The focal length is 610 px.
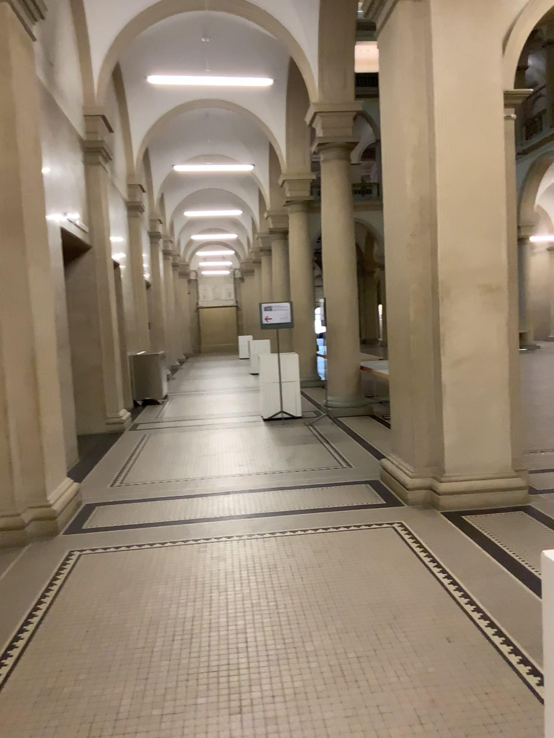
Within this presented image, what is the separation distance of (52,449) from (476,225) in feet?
12.2

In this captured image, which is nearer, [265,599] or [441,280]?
[265,599]

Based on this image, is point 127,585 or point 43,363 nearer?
point 127,585

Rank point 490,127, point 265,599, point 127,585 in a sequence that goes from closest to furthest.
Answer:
1. point 265,599
2. point 127,585
3. point 490,127

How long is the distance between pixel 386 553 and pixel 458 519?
2.70ft

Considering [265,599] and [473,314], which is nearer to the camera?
[265,599]

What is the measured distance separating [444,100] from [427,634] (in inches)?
149

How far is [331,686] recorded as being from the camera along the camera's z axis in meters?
2.53

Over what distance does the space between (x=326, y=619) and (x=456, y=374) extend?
7.74ft

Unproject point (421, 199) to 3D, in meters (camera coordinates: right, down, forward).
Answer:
(1.13, -1.32, 4.82)

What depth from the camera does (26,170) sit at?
14.8ft

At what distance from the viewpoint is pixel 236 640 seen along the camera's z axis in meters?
2.91

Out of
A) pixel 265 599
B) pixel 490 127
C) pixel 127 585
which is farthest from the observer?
pixel 490 127

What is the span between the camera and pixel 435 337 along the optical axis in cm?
480

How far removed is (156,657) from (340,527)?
1895mm

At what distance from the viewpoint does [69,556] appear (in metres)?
4.09

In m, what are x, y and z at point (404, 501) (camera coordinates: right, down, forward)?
(0.99, 1.06, 4.82)

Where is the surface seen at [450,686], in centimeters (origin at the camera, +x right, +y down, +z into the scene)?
(70, 129, 248)

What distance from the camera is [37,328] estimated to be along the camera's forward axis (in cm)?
464

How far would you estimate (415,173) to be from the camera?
190 inches

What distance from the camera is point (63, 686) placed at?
262cm

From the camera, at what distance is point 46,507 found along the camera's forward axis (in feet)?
15.5

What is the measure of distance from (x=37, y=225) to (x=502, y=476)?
404cm
